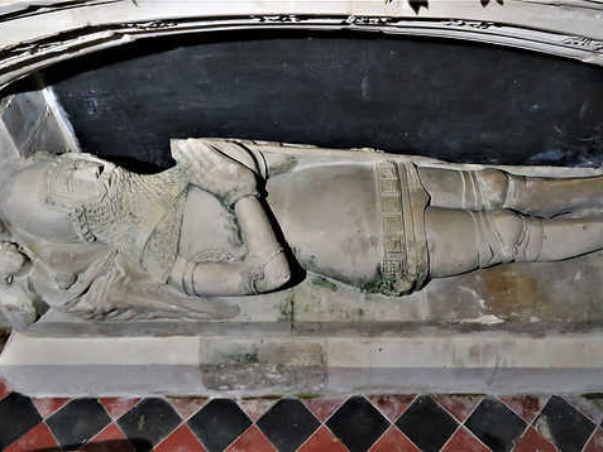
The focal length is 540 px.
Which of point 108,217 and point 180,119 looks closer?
point 108,217

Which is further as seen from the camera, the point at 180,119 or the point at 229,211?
the point at 180,119

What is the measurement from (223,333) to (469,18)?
6.22 ft

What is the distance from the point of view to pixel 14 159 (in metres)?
2.82

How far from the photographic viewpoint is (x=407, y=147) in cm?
320

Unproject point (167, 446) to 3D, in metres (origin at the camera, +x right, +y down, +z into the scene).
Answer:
(-0.70, 1.15, 2.86)

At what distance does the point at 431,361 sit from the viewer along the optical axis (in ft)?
9.00

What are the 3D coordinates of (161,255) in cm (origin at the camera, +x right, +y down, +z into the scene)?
(-66, 14, 258)

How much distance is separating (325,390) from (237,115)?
1.60m

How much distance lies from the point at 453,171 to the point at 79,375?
7.36ft

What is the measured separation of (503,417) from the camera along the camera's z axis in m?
2.85

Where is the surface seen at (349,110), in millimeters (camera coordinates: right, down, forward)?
(270, -647, 3003)

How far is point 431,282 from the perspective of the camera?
9.25 ft

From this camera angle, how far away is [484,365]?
8.98 ft

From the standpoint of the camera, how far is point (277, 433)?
2.87 metres

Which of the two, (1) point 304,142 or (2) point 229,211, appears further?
(1) point 304,142

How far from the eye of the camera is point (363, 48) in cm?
268

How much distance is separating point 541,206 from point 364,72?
1.14m

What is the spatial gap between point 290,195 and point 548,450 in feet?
6.09

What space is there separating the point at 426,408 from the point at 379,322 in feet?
2.01

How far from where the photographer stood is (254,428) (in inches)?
114
